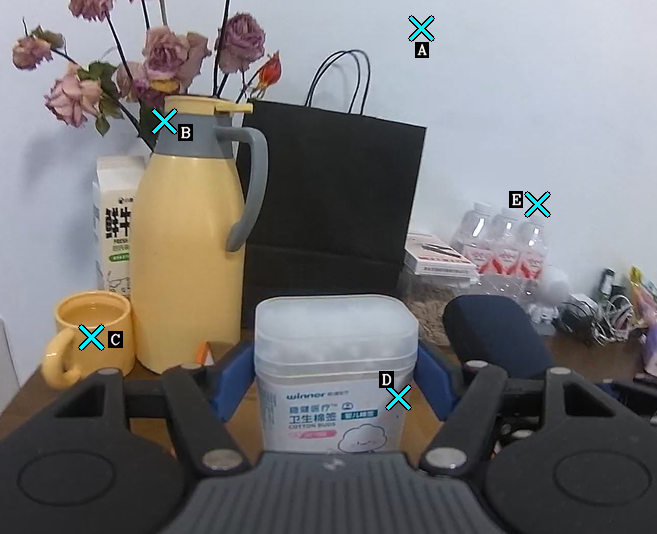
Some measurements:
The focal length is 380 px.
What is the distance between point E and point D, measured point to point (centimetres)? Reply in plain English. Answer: Straight line: 68.6 centimeters.
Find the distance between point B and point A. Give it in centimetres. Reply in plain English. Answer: The distance is about 45.7 centimeters.
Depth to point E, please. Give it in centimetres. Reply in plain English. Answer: Maybe 67.3 centimeters.
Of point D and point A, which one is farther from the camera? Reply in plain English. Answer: Point A.
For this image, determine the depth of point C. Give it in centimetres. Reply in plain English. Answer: Close to 34.8 centimeters.
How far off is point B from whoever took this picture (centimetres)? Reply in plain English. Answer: I'd estimate 36.2 centimeters.
